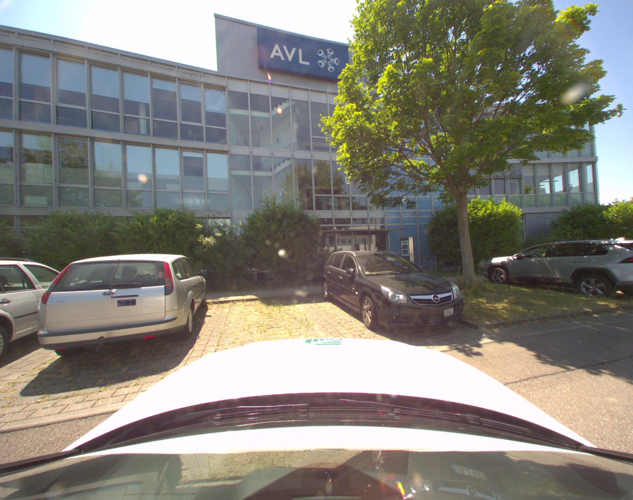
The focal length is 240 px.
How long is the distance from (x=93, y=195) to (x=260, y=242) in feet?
28.3

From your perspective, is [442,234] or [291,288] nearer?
[291,288]

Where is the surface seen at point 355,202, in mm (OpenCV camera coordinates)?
(2941, -3931, 20270)

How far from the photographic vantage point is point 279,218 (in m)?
9.86

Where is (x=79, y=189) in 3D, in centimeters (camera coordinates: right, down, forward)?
(-1106, -268, 1085)

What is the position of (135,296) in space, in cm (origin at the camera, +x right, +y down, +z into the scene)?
(-257, 66, 330)

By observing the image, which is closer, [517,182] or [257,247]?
[257,247]

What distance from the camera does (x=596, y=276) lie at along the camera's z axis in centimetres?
642

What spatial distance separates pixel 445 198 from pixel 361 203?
11.3m

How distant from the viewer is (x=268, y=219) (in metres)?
9.88

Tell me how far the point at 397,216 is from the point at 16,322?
16.1 metres

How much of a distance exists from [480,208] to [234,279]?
13.0 meters

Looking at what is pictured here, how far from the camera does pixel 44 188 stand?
34.2ft

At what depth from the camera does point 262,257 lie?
378 inches

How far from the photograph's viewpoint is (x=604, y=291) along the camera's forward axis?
6279 mm

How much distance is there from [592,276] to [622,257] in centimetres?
76

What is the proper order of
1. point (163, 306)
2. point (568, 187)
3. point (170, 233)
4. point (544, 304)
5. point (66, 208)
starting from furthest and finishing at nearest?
point (568, 187), point (66, 208), point (170, 233), point (544, 304), point (163, 306)

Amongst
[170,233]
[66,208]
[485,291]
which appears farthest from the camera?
[66,208]

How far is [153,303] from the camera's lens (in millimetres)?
3374

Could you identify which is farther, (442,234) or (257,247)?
(442,234)

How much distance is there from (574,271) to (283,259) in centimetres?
940

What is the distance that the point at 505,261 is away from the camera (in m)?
8.91

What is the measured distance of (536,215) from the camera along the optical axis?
680 inches
